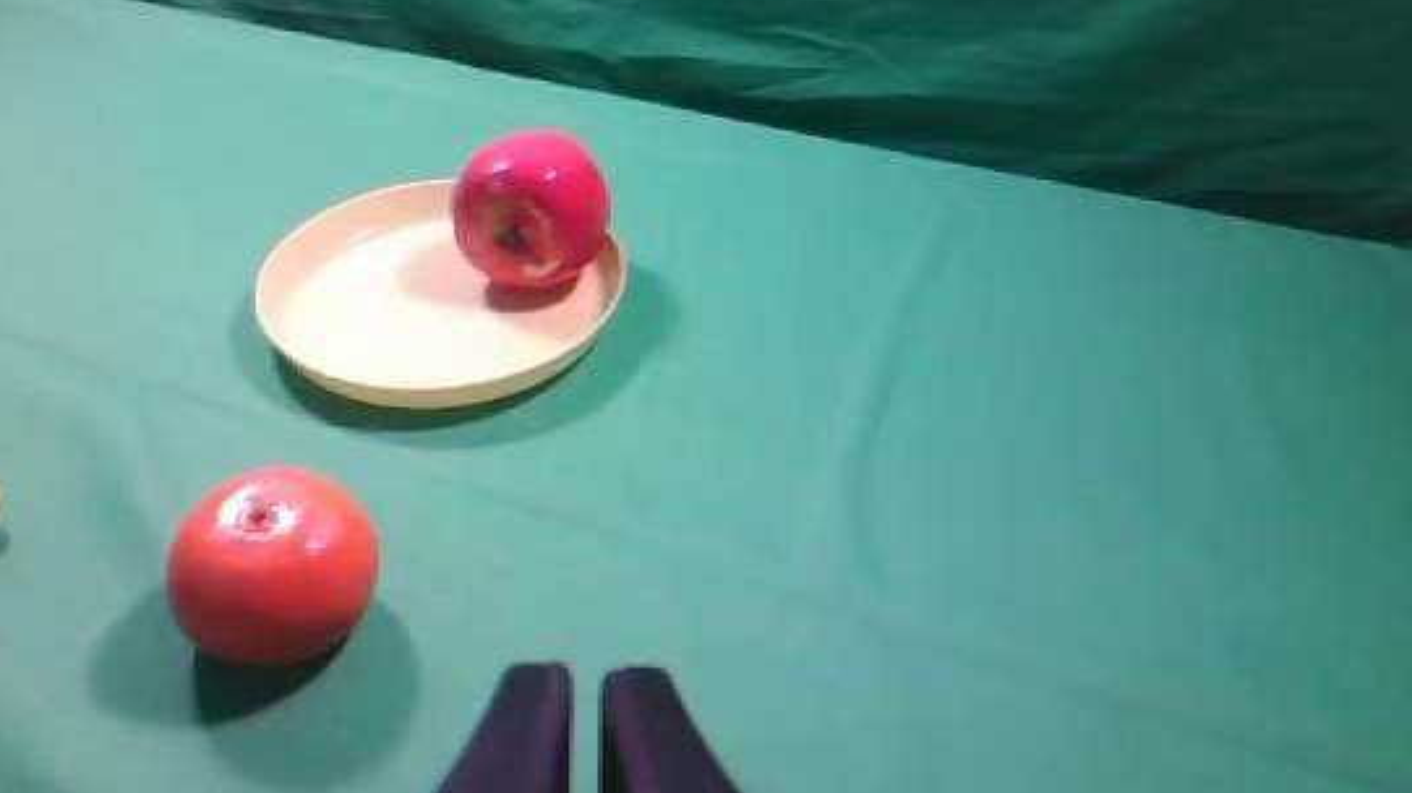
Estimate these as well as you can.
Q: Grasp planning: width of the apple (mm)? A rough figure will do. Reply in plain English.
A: Approximately 77 mm.
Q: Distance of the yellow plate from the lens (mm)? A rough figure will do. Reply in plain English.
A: 652 mm or so.
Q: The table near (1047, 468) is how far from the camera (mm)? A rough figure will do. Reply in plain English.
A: The camera is 567 mm from the table.
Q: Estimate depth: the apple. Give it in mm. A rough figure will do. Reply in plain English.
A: Approximately 622 mm.
